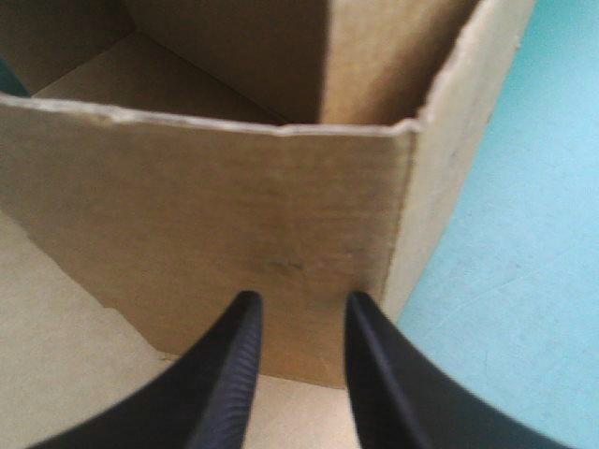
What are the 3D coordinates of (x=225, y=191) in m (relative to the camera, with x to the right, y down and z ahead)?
(-0.016, -0.003, 0.101)

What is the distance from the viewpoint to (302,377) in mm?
209

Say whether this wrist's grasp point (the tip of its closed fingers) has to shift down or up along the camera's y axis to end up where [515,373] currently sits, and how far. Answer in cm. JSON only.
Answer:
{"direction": "down", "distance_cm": 4.8}

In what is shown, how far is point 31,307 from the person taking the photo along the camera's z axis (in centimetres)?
23.5

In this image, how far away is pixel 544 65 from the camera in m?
0.326

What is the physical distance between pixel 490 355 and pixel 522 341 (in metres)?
0.018

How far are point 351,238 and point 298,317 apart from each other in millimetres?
55

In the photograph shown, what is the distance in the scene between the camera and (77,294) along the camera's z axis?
239 millimetres

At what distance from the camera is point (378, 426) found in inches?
3.26

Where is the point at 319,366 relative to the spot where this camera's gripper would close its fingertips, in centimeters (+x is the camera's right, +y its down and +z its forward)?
(0.7, 3.4, 6.6)

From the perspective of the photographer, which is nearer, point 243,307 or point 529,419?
point 243,307

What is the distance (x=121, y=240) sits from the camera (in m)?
0.135

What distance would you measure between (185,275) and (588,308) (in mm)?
206

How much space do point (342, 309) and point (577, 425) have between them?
0.491ft

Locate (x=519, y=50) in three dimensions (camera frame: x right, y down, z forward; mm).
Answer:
(159, -110, 335)

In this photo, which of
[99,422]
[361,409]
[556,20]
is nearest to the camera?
[99,422]

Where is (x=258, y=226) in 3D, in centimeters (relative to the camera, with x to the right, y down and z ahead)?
(-0.9, 0.6, 10.9)

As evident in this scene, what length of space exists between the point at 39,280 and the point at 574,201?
0.297 meters

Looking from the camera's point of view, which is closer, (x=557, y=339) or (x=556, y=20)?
(x=557, y=339)

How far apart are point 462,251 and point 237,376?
194 millimetres

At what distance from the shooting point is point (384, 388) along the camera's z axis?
79 millimetres

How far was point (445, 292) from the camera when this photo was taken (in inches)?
9.44

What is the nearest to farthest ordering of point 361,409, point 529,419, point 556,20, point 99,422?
point 99,422 < point 361,409 < point 529,419 < point 556,20

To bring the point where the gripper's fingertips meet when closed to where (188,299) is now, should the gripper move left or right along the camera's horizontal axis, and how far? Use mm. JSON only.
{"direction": "left", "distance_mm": 39}

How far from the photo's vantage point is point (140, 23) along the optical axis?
337 millimetres

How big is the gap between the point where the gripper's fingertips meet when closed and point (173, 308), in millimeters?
69
